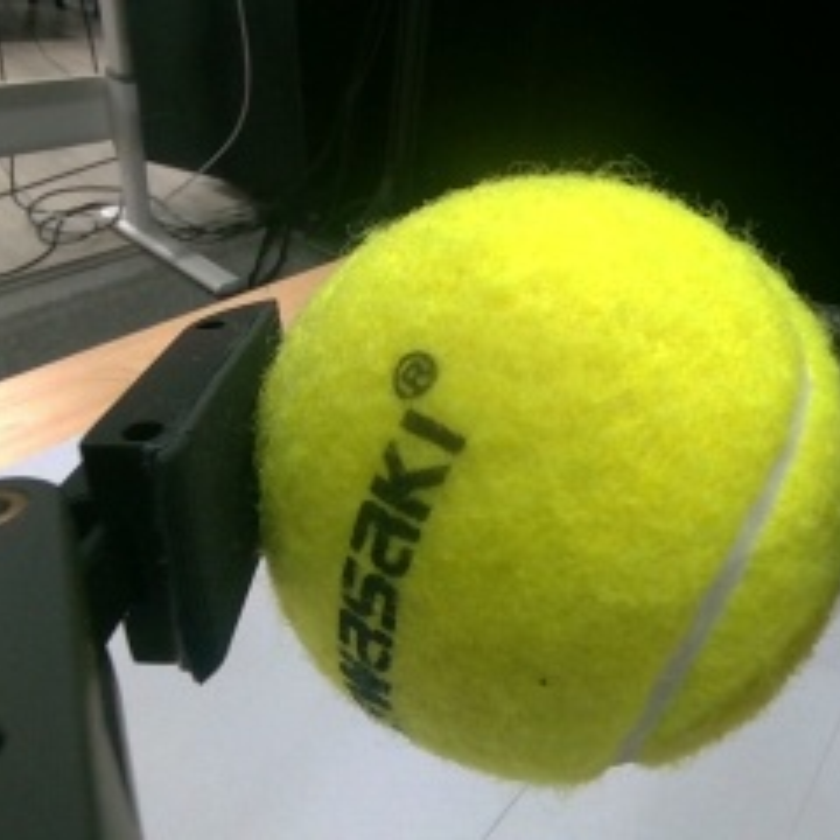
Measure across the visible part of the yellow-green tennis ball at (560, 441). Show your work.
Real span ≈ 6.5 cm
Endpoints: (560, 176), (560, 782)
Span in pixels = 782 − 176 = 606 px
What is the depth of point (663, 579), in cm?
6.9
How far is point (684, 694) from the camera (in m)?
0.07
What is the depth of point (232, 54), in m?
1.81
